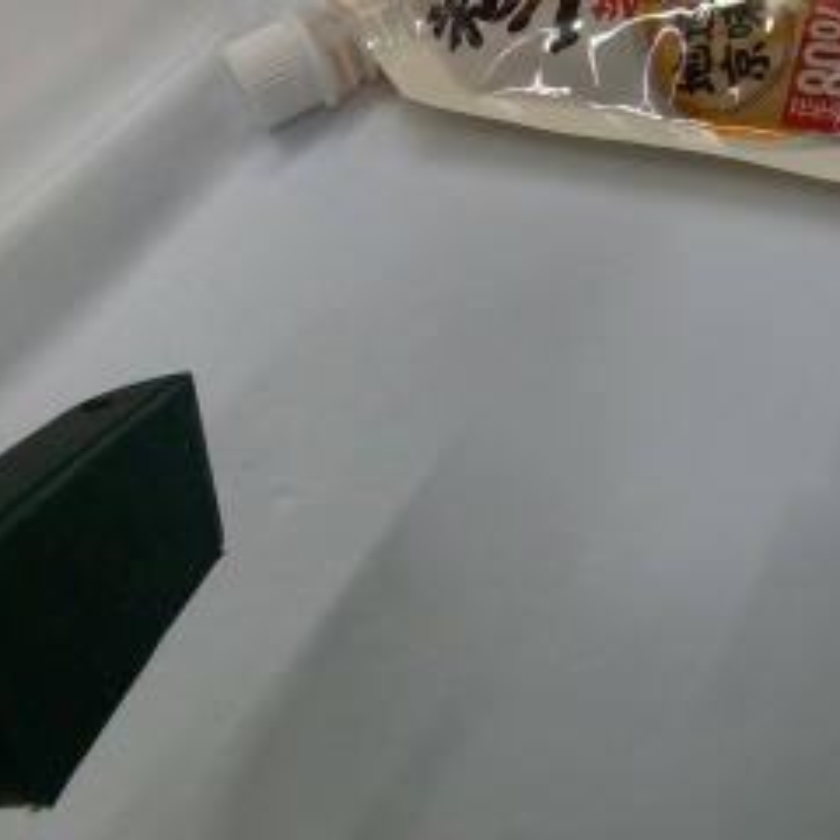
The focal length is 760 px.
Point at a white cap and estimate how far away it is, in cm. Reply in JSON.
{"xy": [274, 57], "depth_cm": 15.0}
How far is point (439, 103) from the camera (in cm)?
14.7
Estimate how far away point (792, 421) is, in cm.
11.8
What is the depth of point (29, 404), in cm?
14.5
